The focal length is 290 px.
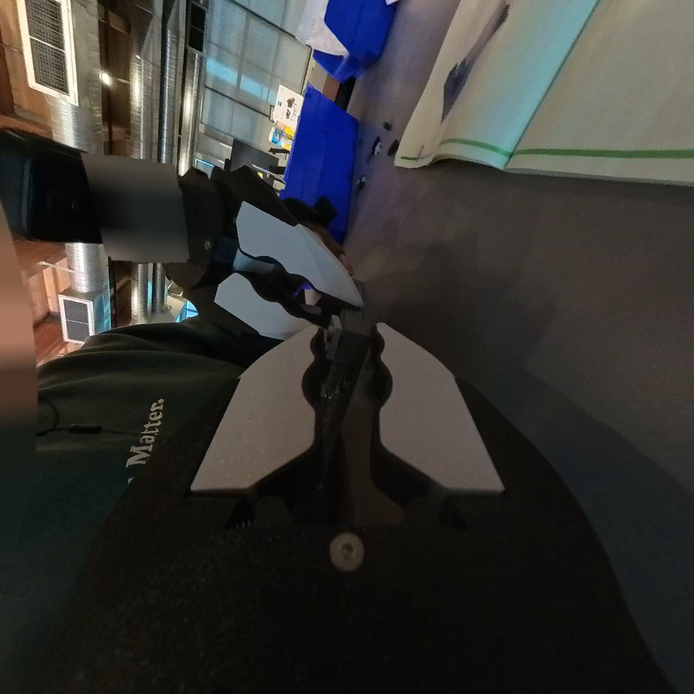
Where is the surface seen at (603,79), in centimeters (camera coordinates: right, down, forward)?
(10.2, -10.7, 11.6)

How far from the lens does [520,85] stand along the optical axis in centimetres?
14.4

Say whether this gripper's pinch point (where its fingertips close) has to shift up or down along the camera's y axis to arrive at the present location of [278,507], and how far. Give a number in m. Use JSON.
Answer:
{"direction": "down", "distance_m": 0.041}

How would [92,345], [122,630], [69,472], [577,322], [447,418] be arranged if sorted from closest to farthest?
[122,630] < [447,418] < [577,322] < [69,472] < [92,345]

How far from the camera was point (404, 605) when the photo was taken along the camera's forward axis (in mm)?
43

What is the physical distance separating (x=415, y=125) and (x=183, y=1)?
6.405 metres

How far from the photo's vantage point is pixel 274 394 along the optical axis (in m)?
0.088

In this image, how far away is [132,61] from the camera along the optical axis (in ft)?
12.108

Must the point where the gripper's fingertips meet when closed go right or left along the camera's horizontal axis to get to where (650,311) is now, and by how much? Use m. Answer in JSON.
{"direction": "right", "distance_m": 0.093}

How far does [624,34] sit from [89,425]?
1.335 ft

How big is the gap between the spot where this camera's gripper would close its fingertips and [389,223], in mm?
195

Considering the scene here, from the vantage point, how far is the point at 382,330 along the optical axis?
0.120 meters

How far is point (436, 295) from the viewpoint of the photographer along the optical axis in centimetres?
19.3

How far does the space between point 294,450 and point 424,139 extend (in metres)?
0.294

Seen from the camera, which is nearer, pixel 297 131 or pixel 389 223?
pixel 389 223

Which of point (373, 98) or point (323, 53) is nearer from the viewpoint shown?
point (373, 98)

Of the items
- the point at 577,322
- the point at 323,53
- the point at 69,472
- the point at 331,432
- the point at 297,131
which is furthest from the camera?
the point at 323,53

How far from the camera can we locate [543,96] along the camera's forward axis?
0.468 feet

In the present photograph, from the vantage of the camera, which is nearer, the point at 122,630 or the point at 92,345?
the point at 122,630

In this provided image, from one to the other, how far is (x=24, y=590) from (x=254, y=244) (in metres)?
0.255

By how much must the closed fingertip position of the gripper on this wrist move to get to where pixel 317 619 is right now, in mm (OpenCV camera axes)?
(-4, 48, -102)

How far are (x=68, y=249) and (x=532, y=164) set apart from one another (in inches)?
180.08

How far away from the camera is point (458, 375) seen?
0.519ft

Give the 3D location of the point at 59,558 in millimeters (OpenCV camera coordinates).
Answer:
(-190, 140, 192)

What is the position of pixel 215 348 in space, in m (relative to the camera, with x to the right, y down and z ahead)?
(-0.193, 0.002, 0.427)

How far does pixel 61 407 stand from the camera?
27.3 cm

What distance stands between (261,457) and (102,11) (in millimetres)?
5544
